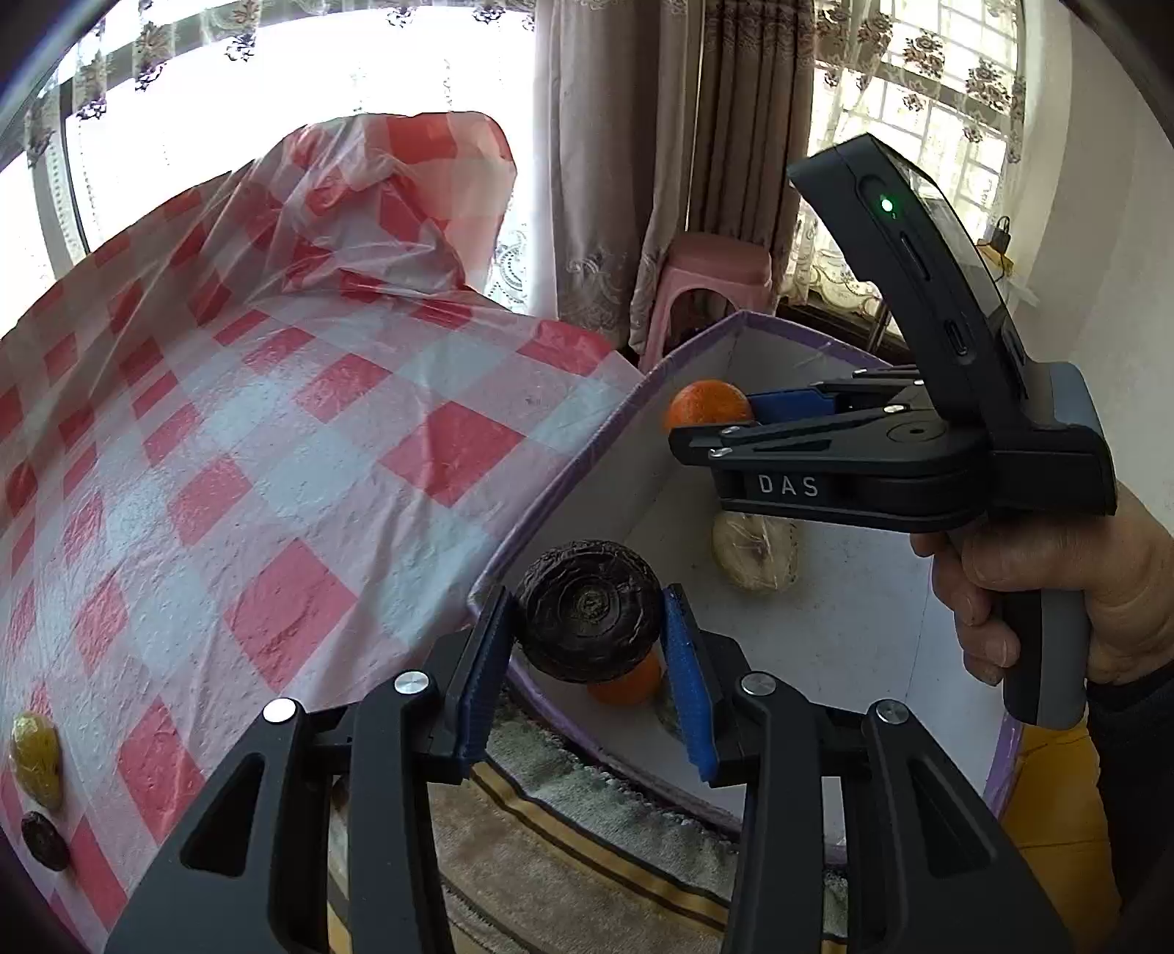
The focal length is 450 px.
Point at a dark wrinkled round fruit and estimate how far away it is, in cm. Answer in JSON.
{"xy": [593, 604], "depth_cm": 11.8}
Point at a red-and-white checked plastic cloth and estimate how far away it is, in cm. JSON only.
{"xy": [275, 439], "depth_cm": 22.5}
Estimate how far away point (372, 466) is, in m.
0.211
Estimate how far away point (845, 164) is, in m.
0.074
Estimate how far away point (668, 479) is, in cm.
35.5
